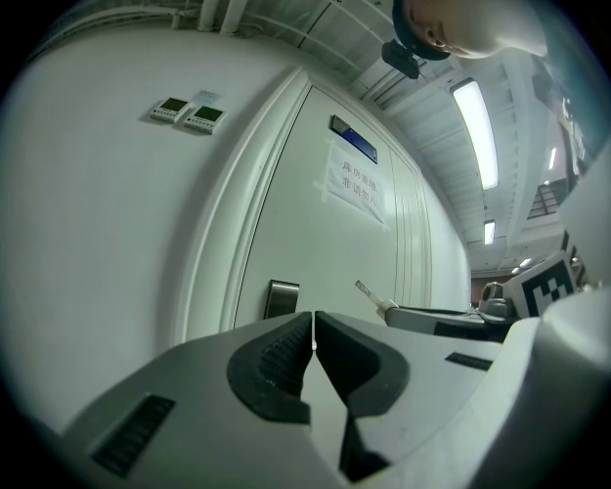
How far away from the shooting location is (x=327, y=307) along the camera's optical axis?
37.3 centimetres

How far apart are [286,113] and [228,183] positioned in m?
0.336

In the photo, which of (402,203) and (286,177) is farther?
(402,203)

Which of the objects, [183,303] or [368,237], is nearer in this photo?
[183,303]

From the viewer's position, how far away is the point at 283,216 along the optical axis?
0.349 m

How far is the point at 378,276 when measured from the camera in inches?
19.34

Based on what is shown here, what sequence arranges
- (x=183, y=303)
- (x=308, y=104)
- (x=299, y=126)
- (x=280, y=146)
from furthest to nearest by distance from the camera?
(x=308, y=104) > (x=299, y=126) > (x=280, y=146) > (x=183, y=303)

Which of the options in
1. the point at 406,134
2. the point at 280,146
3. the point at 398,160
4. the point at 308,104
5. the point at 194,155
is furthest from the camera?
the point at 406,134

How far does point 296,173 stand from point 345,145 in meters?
0.304

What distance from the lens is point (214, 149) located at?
281mm

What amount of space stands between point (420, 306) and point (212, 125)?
112.6cm

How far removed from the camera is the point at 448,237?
3.521ft

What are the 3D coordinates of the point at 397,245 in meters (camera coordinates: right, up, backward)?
(0.402, -0.008, -0.582)

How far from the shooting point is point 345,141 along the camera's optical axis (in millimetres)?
520

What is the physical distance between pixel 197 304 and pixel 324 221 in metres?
0.351

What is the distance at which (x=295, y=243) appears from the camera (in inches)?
14.02

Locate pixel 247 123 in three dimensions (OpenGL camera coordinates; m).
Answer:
(-0.160, 0.328, -0.320)

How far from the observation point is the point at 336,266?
40.6 centimetres

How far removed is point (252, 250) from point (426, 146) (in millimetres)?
1821

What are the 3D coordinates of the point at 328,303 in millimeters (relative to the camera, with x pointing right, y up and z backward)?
(62, -158, -376)

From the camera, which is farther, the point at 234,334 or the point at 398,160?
the point at 398,160

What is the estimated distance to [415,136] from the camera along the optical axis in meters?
1.011

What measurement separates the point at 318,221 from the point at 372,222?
0.248 metres
